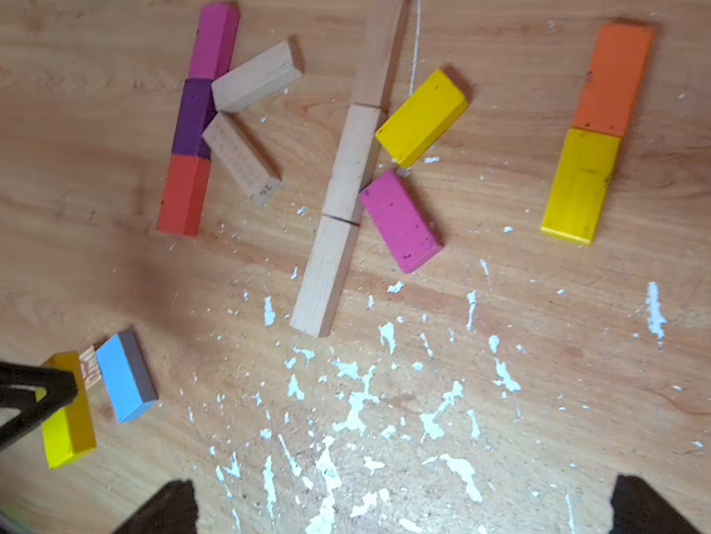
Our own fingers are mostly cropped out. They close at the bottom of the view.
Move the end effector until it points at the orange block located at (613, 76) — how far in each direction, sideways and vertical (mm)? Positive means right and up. [119, 47]
